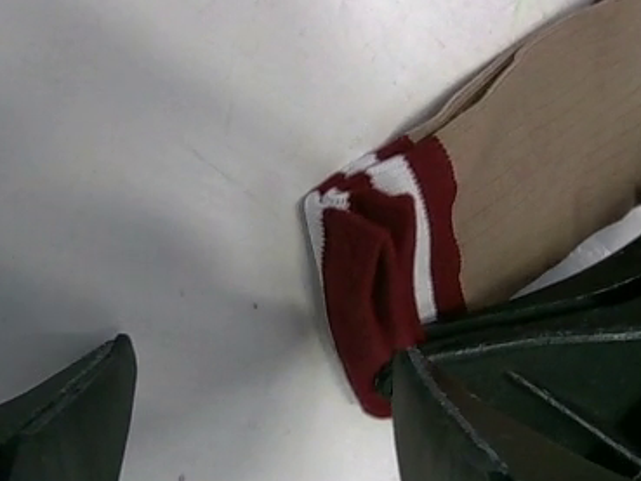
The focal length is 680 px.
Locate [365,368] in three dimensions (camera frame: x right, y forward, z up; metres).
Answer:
(0.012, 0.183, -0.035)

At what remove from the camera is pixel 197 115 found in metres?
0.142

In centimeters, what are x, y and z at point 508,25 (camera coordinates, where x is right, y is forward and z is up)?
(5.2, 19.3, 5.9)

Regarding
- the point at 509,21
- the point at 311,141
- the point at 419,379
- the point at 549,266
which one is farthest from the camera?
the point at 549,266

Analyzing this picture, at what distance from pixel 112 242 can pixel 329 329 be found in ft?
0.235

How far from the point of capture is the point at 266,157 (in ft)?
0.515

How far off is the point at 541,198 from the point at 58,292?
0.157 m

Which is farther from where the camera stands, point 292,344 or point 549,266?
point 549,266

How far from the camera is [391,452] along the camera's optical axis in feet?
0.757

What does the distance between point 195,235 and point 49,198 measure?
0.112ft

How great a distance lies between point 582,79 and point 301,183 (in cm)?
10.7

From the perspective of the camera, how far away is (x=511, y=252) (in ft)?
0.741

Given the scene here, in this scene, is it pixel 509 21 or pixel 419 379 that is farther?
pixel 509 21

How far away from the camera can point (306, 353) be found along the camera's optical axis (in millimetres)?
187

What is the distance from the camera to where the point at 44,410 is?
0.322 ft

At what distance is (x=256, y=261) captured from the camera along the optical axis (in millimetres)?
165

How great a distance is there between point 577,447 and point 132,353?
129 millimetres

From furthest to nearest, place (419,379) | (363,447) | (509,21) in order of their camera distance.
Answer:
(363,447)
(509,21)
(419,379)

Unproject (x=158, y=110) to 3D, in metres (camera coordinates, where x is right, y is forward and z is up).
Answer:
(-0.033, 0.137, 0.026)

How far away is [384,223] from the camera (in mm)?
170

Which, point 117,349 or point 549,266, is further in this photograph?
point 549,266

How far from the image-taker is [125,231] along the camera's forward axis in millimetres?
141
